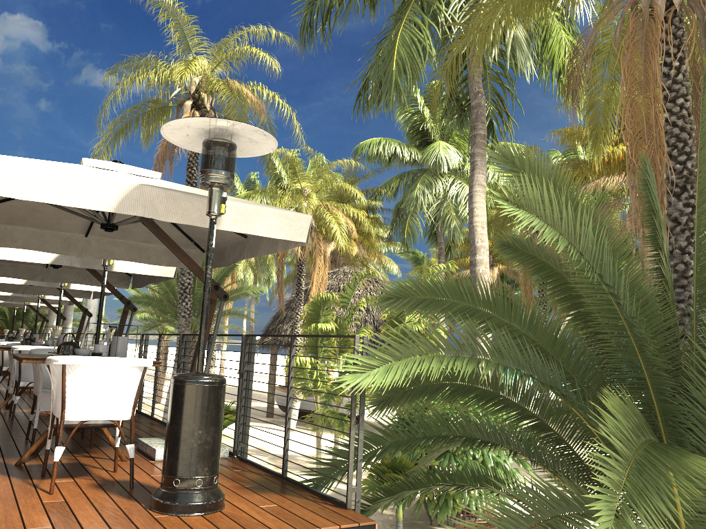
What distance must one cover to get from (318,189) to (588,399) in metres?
17.9

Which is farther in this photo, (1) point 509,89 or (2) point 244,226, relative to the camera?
(1) point 509,89

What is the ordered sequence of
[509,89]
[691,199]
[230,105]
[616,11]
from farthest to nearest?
[230,105] → [509,89] → [616,11] → [691,199]

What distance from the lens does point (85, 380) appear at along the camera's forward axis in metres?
3.63

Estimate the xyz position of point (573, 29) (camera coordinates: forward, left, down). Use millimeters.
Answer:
(13847, -4990, -5053)

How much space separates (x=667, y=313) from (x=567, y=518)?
2011mm

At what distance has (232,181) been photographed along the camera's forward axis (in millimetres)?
3682

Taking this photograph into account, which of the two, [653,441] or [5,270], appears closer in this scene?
[653,441]

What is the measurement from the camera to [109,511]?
3.21m

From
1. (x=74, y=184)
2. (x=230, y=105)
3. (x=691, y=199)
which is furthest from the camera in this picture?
(x=230, y=105)

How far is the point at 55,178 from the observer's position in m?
3.62

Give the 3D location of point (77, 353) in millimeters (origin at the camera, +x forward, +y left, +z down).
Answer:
(4396, 1981, 721)

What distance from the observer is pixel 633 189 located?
56.3 feet

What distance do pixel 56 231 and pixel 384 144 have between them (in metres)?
23.9

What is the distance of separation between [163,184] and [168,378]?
156ft

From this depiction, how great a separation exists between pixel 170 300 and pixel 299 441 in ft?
20.1

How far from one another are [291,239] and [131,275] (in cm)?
573

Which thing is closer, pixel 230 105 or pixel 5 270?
pixel 5 270

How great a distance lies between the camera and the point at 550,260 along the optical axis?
217 inches

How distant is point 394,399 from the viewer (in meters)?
5.61

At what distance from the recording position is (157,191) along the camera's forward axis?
3937 mm

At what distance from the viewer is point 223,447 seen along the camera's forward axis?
16.1 ft

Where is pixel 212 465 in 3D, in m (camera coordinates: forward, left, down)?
(3.34, 0.77, 1.16)
